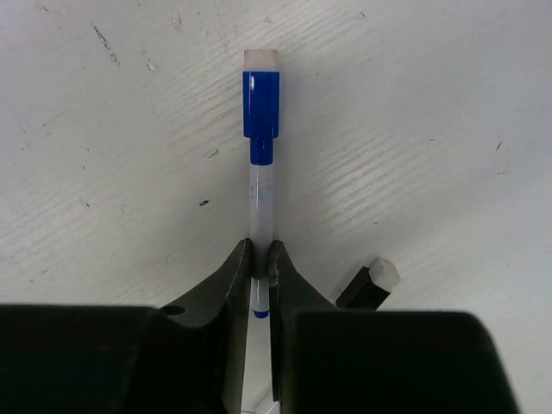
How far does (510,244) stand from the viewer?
0.479 ft

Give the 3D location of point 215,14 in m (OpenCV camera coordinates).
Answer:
(-0.022, -0.071, 0.120)

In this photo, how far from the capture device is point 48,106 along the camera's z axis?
0.133m

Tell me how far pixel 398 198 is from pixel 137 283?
12.4 centimetres

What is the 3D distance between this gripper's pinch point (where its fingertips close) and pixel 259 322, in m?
0.040

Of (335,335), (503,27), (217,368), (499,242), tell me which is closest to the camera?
(335,335)

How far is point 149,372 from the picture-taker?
41 mm

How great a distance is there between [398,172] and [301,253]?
0.053m

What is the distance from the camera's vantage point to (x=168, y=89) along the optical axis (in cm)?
12.9

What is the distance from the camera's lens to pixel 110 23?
0.401ft

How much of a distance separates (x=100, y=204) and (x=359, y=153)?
4.42 inches

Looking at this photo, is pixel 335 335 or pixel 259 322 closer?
pixel 335 335

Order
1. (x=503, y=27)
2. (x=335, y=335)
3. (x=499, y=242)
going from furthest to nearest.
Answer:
(x=499, y=242)
(x=503, y=27)
(x=335, y=335)

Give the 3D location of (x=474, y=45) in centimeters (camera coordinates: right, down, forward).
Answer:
(7.2, -6.0, 12.1)

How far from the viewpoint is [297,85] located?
12.8 cm

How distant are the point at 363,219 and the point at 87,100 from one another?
0.400 ft

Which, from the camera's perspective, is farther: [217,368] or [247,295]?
[247,295]

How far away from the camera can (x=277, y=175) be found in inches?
5.49

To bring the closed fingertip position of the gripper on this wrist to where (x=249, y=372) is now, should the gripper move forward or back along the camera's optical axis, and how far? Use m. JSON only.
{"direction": "forward", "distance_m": 0.025}

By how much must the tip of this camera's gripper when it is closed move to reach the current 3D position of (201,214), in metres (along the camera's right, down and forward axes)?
(-0.026, -0.016, -0.003)

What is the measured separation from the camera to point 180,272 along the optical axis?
0.156 meters

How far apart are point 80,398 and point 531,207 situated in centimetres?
16.8

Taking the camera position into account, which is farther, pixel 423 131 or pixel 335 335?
pixel 423 131

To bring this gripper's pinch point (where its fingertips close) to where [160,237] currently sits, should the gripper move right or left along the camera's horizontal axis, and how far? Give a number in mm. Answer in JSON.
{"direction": "left", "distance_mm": 45}

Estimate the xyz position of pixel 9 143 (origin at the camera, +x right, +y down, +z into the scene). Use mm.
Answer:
(-111, -28, 138)

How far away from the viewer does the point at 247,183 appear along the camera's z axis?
14.1 centimetres
